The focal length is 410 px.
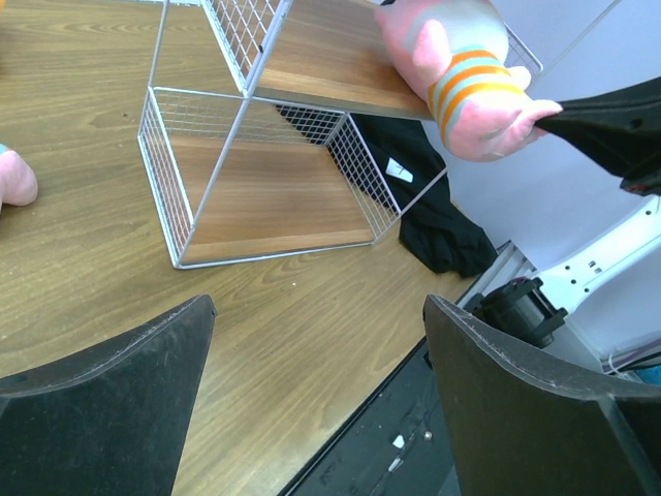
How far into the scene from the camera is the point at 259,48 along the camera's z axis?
257 mm

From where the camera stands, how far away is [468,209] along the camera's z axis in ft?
2.838

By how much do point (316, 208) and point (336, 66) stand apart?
0.269 meters

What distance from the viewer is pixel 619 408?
4.9cm

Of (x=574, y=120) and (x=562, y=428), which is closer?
(x=562, y=428)

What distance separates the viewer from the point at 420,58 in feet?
1.117

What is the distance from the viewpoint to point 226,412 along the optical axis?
1.290 ft

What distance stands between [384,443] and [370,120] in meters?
0.550

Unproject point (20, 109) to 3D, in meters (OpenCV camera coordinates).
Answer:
(-0.355, -0.163, 0.454)

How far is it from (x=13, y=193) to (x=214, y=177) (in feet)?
0.656

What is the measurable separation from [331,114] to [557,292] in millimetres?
423

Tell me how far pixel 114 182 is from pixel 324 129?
0.348m

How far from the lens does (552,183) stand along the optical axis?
0.741 m

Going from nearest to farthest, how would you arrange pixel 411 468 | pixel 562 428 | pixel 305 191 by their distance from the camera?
pixel 562 428 → pixel 411 468 → pixel 305 191

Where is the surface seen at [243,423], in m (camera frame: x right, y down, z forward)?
(-0.088, 0.167, 0.396)

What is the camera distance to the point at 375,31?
1.390ft

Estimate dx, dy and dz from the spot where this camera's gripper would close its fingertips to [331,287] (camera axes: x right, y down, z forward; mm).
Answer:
(3, 28, 395)

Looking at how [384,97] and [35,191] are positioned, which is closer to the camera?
[384,97]

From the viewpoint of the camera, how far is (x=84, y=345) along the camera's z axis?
36.3cm

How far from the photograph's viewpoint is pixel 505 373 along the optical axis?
0.262 ft

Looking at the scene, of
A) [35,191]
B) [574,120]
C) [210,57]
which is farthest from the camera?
[210,57]

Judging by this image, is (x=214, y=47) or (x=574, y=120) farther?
(x=214, y=47)

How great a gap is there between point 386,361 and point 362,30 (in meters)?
0.387

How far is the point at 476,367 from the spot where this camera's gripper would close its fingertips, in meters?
0.067

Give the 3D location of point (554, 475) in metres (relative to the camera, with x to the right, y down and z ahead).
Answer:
(0.036, 0.037, 0.066)

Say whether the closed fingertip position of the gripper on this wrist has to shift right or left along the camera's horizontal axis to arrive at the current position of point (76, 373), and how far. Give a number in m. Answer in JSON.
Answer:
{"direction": "left", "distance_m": 0.044}

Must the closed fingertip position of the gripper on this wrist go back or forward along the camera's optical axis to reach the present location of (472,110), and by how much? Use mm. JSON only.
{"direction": "forward", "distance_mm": 164}
